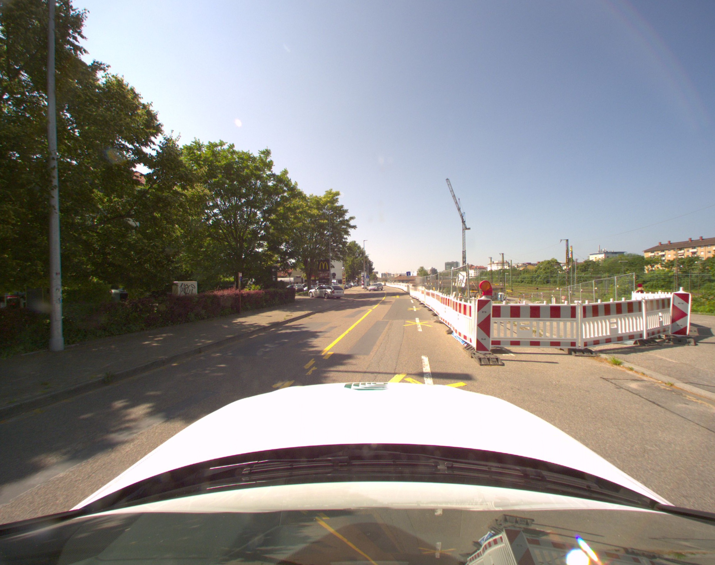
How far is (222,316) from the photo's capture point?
39.8 feet

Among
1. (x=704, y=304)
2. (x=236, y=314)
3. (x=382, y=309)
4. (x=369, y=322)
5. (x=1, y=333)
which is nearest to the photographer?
(x=1, y=333)

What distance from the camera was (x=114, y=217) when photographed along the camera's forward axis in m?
8.74

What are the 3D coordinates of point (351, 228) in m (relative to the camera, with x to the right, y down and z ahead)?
(-1.44, -6.99, 36.44)

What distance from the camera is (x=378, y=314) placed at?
12.8 meters

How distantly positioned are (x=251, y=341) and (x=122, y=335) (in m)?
3.73

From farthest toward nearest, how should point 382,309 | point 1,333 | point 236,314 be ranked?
point 382,309, point 236,314, point 1,333

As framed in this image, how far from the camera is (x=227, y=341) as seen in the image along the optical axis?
24.5 feet

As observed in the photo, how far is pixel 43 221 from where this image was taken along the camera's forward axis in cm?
645

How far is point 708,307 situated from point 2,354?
2805 cm

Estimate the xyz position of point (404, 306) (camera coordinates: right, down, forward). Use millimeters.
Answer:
(2624, 1602, 16861)

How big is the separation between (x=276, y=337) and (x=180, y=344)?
7.88 ft

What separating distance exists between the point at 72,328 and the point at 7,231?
2411 millimetres

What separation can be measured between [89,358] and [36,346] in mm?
1547

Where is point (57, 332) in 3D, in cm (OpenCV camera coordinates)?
(-724, 120, 634)

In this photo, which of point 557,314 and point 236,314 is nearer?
point 557,314

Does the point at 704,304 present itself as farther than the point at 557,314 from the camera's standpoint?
Yes

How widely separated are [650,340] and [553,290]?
1148 inches

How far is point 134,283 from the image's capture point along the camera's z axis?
31.3 feet

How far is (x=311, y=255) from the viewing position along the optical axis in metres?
32.1

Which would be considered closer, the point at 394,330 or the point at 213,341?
the point at 213,341

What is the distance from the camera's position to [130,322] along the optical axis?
7.97 meters

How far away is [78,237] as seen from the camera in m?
8.14
